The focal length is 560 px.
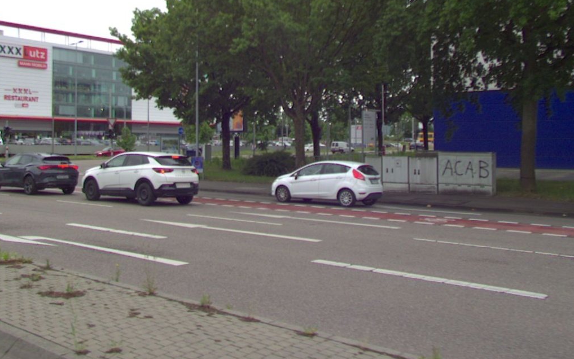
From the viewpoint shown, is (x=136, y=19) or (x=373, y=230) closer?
(x=373, y=230)

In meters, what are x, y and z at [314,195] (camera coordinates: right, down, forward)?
(0.86, 0.50, 18.74)

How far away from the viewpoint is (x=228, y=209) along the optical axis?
16508mm

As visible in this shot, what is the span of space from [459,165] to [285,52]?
425 inches

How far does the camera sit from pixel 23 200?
719 inches

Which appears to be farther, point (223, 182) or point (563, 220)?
point (223, 182)

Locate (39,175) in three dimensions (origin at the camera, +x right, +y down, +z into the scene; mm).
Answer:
(-8727, -100, 19223)

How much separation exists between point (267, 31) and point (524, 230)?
13043mm

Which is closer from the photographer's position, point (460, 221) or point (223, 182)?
point (460, 221)

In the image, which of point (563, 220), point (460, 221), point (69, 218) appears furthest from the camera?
point (563, 220)

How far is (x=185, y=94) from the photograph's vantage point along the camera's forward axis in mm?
38938

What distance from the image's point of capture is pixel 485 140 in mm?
36119

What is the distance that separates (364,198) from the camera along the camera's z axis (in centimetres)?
1776

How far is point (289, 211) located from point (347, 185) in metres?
2.72

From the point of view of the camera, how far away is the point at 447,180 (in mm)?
22517

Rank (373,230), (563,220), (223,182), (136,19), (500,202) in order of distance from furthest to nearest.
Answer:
1. (136,19)
2. (223,182)
3. (500,202)
4. (563,220)
5. (373,230)

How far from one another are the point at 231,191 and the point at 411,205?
8574 millimetres

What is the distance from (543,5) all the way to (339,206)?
8.34 metres

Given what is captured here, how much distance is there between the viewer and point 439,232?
38.6 feet

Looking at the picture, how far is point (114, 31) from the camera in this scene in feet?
114

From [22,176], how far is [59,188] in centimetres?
147

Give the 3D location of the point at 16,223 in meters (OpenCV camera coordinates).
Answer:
(-5.82, 0.92, 11.73)

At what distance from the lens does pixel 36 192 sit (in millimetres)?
19695
